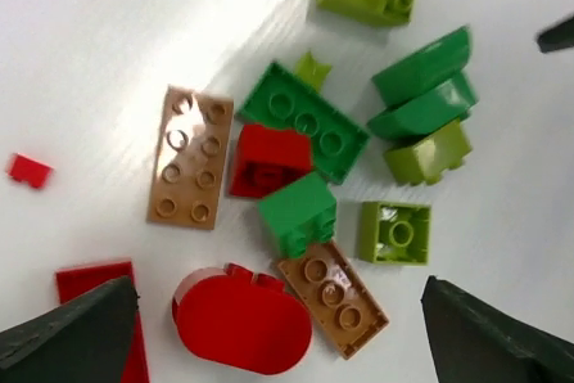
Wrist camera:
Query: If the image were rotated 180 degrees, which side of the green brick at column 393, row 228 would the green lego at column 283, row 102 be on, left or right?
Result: right
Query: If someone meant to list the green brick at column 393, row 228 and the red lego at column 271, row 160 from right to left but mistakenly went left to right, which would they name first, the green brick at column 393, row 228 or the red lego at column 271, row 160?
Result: the red lego
